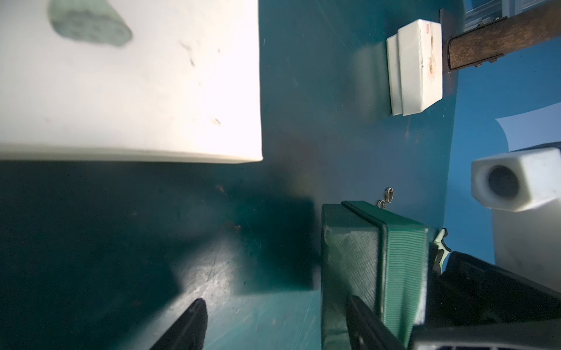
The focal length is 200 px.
<question>Should the end effector go left or right so it's aligned with the white box at column 419, row 37?</question>
<answer>Right.</answer>
<question>The white box at column 419, row 37 — how far ahead of the fingertips along the approach axis?</question>
<answer>18.5 centimetres.</answer>
<question>How far above or below the gripper's pointing line is the white box at column 419, row 37 in the wrist camera image?</question>
<answer>Up: 12.5 centimetres.</answer>
